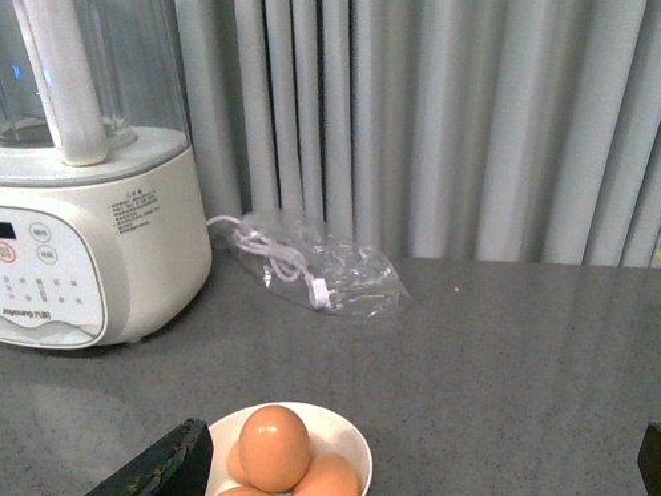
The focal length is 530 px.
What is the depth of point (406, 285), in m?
0.643
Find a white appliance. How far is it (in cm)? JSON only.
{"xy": [77, 241], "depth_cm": 42.0}
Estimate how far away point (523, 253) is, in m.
0.738
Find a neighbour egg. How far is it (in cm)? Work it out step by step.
Position in the image: (273, 436)
Endpoints: (271, 405), (278, 491)
Span in the image = √((278 − 271)² + (491 − 405)²) = 86 px
Physical span ≈ 5.2 cm
Depth = focal length × physical span ÷ span in the image = 530 × 5.2 ÷ 86 = 32.0 cm
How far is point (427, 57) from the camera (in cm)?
59.6
